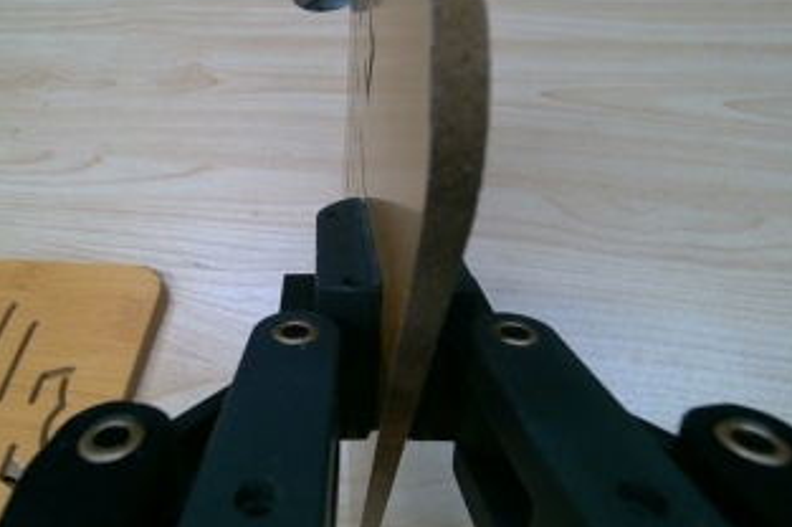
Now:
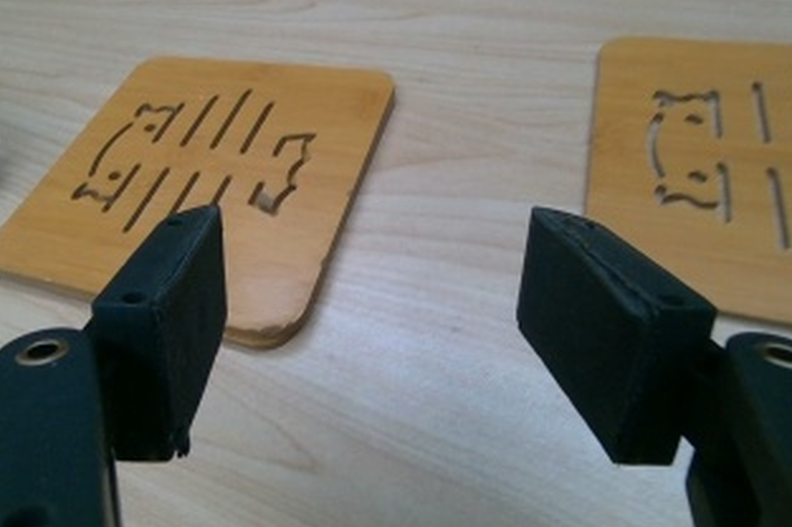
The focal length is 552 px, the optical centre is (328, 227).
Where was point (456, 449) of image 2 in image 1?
out of view
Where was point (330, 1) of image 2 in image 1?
[115, 153]
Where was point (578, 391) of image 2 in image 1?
on the gripper
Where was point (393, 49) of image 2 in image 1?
[173, 222]
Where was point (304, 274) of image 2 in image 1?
out of view
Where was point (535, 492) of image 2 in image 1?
out of view
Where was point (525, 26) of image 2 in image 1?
[306, 180]
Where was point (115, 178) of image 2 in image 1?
out of view
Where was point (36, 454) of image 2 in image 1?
on the gripper
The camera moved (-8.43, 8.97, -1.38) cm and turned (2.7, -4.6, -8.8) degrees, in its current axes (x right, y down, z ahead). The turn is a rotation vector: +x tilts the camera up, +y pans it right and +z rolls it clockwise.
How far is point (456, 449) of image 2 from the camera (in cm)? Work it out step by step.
In image 1: out of view, so can't triangulate
Depth ≈ 15.3 cm
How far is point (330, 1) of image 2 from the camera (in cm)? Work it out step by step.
In image 1: (115, 153)
Lens distortion: small
Corrected for the turn = (115, 153) rotated by (-2.7, 4.6, 8.8) degrees = (177, 154)
Parallax in x = 177 − 330 = -153 px
Pixels from centre = 177 − 328 = -151 px
Depth = (focal length × move right − pixels from centre × move ahead) / parallax = (552 × (-8.43) − (-151) × (-1.38)) / (-153) = (-4653.36 − 208.38) / (-153) = -4861.74 / (-153) = 31.8 cm
